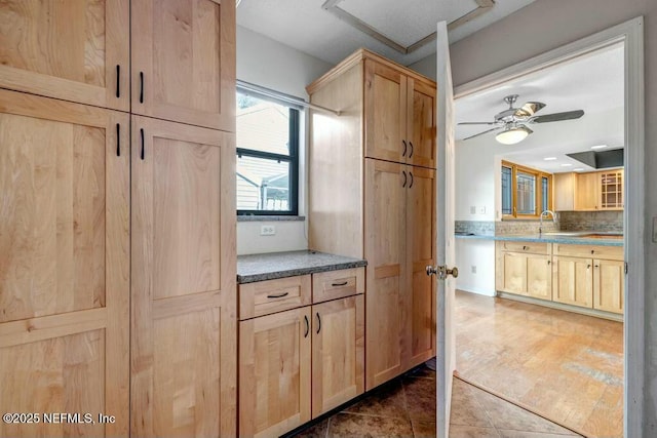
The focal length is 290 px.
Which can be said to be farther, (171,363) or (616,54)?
(616,54)

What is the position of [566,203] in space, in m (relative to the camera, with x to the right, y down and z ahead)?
(4.39, -0.28, 5.38)

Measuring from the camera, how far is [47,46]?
1015 mm

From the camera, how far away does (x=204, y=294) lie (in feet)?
4.33

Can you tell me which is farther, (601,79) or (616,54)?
(601,79)

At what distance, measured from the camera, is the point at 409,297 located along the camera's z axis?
214 centimetres

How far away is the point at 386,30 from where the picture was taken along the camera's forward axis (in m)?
2.10

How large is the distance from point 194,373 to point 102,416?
329mm

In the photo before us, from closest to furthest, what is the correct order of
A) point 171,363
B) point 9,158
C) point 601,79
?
point 9,158 → point 171,363 → point 601,79

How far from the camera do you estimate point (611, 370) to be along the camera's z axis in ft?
7.55

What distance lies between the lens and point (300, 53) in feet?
7.69

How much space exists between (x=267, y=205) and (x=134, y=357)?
1333 mm

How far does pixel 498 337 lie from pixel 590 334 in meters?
1.02

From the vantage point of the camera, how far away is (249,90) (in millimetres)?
2055

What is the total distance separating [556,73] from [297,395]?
3.25 metres

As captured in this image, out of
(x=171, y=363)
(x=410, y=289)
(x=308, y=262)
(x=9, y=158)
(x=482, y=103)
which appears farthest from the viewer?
(x=482, y=103)

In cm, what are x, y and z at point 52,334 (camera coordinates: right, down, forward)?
(-97, 41, 102)

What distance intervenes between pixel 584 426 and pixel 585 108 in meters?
3.33

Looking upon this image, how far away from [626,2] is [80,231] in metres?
2.71

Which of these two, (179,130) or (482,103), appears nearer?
(179,130)

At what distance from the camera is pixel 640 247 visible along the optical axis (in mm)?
1417

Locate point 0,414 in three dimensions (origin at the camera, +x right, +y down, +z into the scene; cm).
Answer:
(-107, 64, 95)

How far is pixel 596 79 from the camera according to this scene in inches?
105
